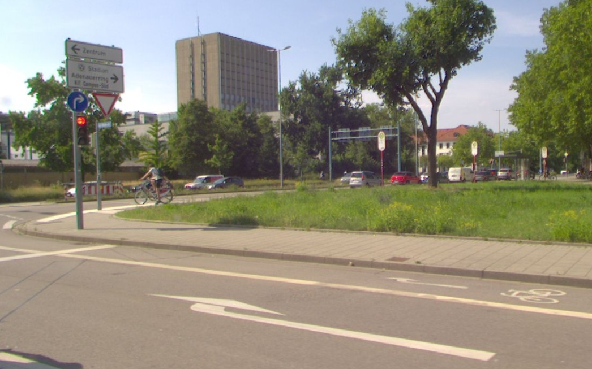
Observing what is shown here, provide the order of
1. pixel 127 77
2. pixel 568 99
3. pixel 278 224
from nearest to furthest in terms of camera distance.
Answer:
pixel 278 224, pixel 127 77, pixel 568 99

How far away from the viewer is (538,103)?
48.4 meters

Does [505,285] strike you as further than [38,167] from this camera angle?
No

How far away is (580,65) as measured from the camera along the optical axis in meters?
35.1

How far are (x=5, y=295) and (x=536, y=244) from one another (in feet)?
29.9

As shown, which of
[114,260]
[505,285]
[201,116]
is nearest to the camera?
[505,285]

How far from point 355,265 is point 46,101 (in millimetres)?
56445

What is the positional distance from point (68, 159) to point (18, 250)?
46.7 m

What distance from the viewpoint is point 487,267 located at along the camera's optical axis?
8686 mm

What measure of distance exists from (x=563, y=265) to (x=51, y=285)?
7877 mm

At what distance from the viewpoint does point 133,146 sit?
214 ft

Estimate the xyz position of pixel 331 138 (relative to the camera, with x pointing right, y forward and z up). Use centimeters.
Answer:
(514, 7837, 629)

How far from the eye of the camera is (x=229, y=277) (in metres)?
8.99

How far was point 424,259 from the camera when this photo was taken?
9.71m

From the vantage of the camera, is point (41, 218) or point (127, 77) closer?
point (127, 77)

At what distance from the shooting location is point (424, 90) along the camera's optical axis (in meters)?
29.8

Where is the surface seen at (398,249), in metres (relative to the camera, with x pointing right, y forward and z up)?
(2.02, 10.76, -1.22)

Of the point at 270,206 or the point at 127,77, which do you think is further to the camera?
the point at 270,206

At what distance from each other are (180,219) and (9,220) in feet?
25.2

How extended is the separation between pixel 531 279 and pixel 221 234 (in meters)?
8.07

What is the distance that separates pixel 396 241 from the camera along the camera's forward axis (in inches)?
467

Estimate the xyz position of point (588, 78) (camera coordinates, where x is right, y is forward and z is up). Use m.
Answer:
(20.04, 36.25, 6.97)

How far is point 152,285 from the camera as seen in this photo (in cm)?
846
